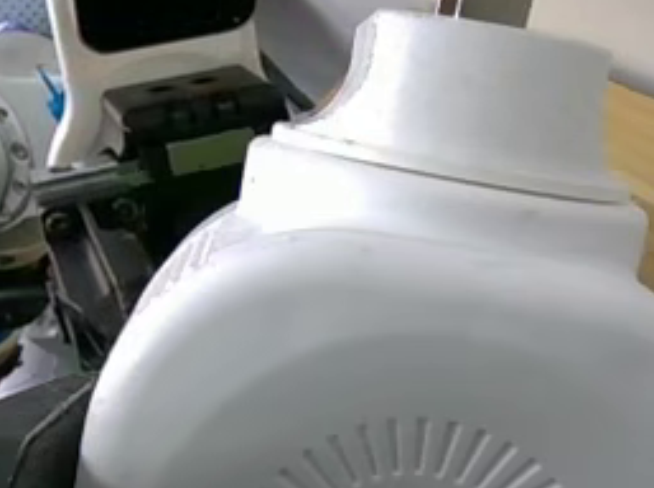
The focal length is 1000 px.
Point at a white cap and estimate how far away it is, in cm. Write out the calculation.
Location: (446, 95)
Edge pixels: (449, 175), (478, 23)
Apparent span = sqrt((478 - 449)**2 + (175 - 23)**2) = 155 px
True span ~ 1.3 cm
Distance from the camera = focal length * true span / apparent span = 1000 * 1.3 / 155 = 8.4 cm
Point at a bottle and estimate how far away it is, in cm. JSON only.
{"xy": [423, 481], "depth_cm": 7.9}
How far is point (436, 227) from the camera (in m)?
0.080
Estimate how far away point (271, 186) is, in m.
0.089
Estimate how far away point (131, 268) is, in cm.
21.6
